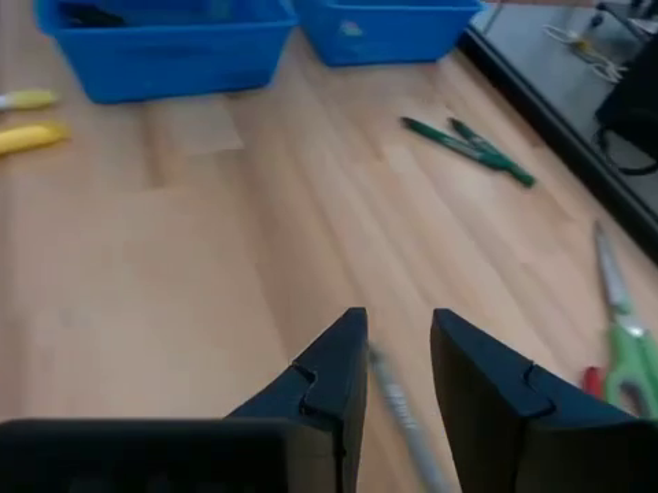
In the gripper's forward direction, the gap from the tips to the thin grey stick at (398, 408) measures 3 in.
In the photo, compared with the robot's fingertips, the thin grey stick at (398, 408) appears lower.
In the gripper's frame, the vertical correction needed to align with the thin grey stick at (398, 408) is 4 in down.
